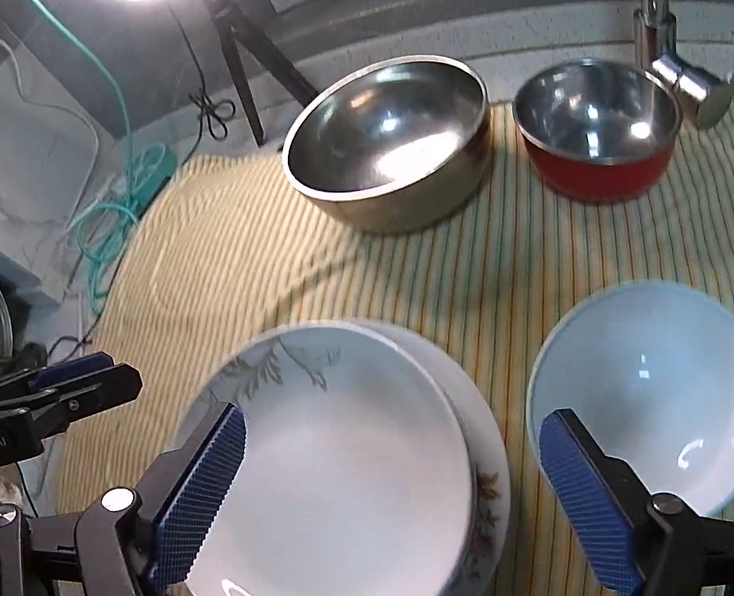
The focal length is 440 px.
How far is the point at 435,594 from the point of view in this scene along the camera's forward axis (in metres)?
0.154

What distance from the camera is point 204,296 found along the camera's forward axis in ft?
1.217

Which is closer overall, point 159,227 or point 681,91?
point 681,91

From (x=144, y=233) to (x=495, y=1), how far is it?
470mm

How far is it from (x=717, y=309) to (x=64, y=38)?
80.4 centimetres

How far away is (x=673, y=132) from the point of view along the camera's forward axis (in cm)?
19.6

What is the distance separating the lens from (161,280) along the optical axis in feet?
1.359

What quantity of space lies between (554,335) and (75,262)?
2.307ft

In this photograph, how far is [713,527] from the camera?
0.188 ft

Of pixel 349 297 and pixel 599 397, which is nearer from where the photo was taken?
pixel 599 397

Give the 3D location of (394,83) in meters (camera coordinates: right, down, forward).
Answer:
(0.019, -0.164, 0.311)

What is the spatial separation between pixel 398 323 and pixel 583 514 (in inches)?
8.06

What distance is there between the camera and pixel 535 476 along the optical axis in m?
0.204

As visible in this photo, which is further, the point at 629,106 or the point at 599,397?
the point at 629,106

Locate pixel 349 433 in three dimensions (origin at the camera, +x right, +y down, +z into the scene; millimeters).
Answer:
(-11, 80, 253)

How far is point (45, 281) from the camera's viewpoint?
55.8 centimetres

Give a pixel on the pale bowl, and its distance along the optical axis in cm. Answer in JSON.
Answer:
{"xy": [649, 396], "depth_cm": 18.7}

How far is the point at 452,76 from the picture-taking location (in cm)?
27.8
